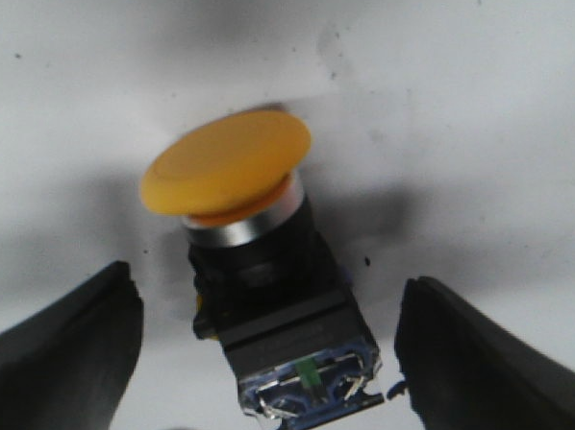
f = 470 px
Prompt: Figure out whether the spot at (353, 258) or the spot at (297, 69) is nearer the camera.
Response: The spot at (297, 69).

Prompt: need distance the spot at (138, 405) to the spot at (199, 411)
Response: 0.7 in.

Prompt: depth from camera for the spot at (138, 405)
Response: 5.6 in.

